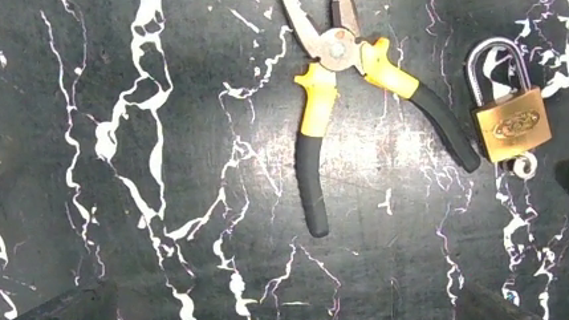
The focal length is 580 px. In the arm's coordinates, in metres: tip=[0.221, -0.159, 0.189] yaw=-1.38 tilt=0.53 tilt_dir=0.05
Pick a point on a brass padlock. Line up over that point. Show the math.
Brass padlock: pixel (511, 120)
Going straight down, the gripper lands at: (259, 146)
Error right in the picture ≈ 0.136 m
Error up in the picture ≈ 0.015 m
Picture right, in the arm's axes = (cos(yaw), sin(yaw)) = (cos(-1.38), sin(-1.38)) = (0.190, -0.982)
Picture up, in the arm's axes = (-sin(yaw), cos(yaw)) = (0.982, 0.190)
Move = error right × picture right + error up × picture up = 0.136 × (0.190, -0.982) + 0.015 × (0.982, 0.190) = (0.041, -0.131) m
Goal = tip + move = (0.221, -0.159) + (0.041, -0.131) = (0.262, -0.290) m
Length of the move = √(0.041² + (-0.131)²) = 0.137 m
Lined up already (within 0.02 m)? 0.137 ≥ 0.02, so no
